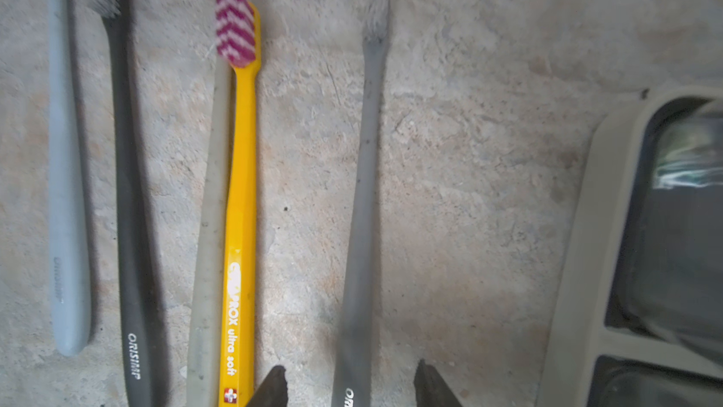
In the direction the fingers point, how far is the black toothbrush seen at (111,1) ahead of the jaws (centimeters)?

8.4

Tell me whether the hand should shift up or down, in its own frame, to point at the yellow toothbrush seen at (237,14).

up

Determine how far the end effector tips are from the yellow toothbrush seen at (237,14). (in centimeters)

12.8

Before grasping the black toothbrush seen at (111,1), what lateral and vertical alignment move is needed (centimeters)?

left by 10.3, then up by 10.8

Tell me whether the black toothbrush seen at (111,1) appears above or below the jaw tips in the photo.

above

